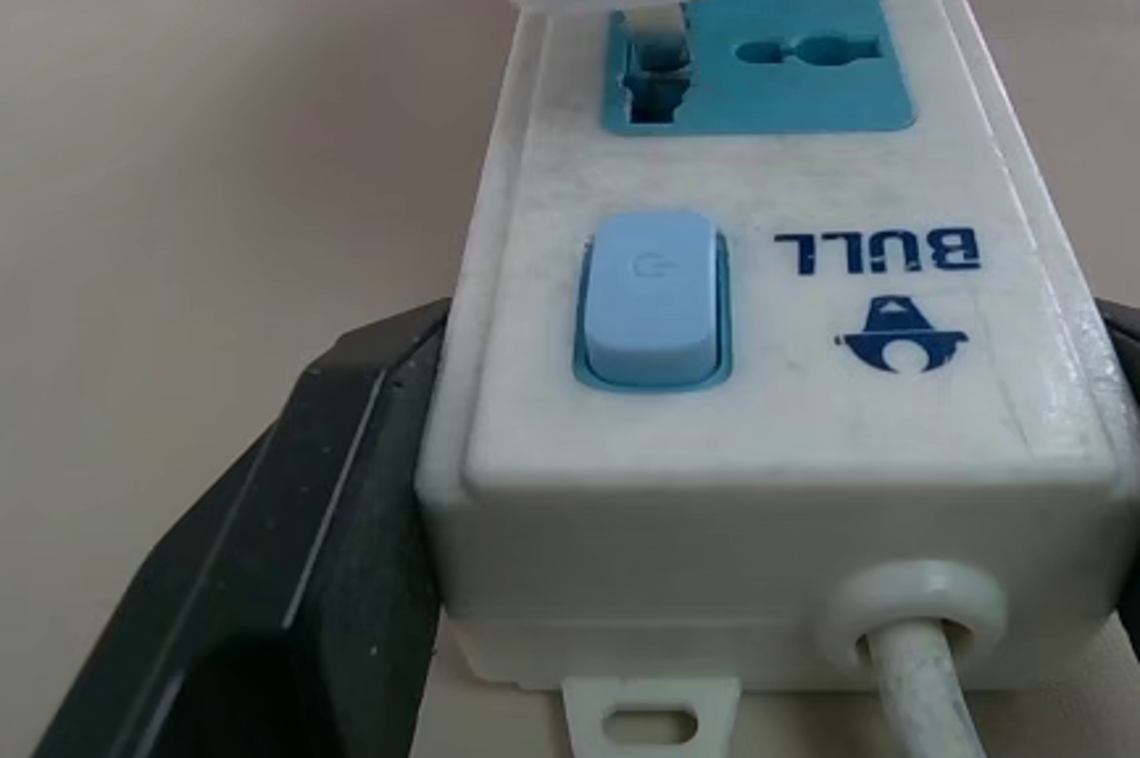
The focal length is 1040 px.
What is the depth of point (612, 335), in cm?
8.4
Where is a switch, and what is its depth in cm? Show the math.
Location: (648, 296)
Edge pixels: (583, 298), (717, 298)
Span in the image = 717 − 583 = 134 px
Physical span ≈ 1.1 cm
Distance from the camera = focal length × physical span / span in the image = 1040 × 1.1 / 134 = 8.5 cm
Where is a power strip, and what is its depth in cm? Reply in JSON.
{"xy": [912, 440], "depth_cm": 7.9}
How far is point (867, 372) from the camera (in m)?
0.084
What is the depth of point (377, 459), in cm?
7.3
